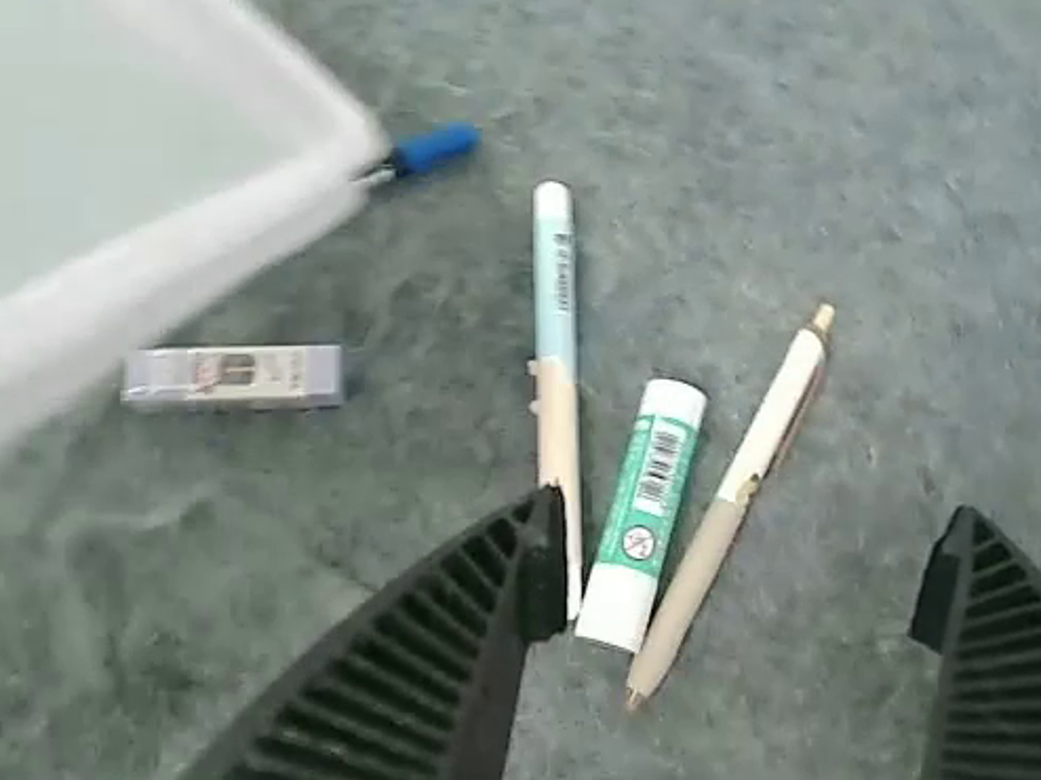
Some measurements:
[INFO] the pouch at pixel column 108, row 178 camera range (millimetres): 314
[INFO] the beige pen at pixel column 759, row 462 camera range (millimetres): 303
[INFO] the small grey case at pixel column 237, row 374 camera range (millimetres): 287
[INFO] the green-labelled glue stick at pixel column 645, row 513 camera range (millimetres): 293
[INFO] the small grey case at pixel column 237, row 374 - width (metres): 0.02
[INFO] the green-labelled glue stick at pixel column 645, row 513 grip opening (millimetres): 20
